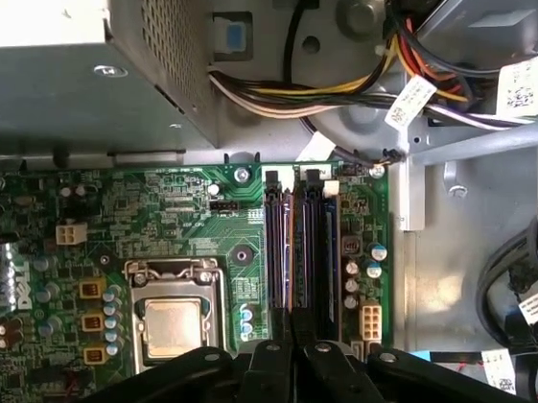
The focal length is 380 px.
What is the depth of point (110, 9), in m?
0.060
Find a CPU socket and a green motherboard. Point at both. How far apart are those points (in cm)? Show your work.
CPU socket: pixel (176, 292), depth: about 20.4 cm
Green motherboard: pixel (59, 253), depth: about 20.7 cm
Difference in the image plane: about 6.8 cm
Depth difference = 20.7 - 20.4 = 0.3 cm
Total distance = sqrt(difference in the image plane^2 + depth difference^2) = sqrt(6.8^2 + 0.3^2) = 6.8 cm
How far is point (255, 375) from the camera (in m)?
0.097
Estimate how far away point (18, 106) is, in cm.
10.0
